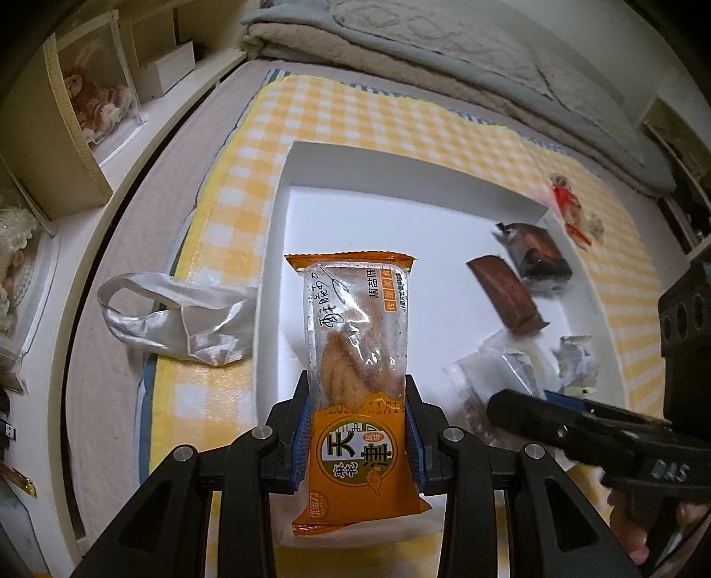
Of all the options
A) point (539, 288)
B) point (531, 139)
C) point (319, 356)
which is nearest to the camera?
point (319, 356)

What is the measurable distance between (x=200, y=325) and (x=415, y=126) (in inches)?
15.75

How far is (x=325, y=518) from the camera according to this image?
8.4 cm

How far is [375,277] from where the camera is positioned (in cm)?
11.2

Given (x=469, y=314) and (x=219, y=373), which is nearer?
(x=219, y=373)

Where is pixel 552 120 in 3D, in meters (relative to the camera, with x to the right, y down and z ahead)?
(0.596, -0.581, 0.530)

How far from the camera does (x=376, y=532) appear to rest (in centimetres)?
13.3

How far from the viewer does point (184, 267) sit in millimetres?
169

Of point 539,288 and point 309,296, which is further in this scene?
point 539,288

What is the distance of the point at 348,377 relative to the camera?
0.328 ft

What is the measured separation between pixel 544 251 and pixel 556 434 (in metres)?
0.232

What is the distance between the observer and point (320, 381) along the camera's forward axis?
0.101 m

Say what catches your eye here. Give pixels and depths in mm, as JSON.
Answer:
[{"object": "red snack", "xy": [567, 200], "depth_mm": 336}, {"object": "yellow checked cloth", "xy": [356, 116], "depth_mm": 320}, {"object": "silver fabric bag", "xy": [178, 320], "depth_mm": 138}, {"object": "orange fried-twist snack packet", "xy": [356, 356], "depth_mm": 102}, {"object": "white shallow box", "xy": [338, 165], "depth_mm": 218}]

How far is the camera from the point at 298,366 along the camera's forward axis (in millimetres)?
171

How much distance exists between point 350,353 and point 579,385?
0.234m

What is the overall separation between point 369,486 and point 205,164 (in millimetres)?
316

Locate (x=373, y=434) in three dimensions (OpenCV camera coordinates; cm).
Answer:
(0.6, 4.6, 9.5)

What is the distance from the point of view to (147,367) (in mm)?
145
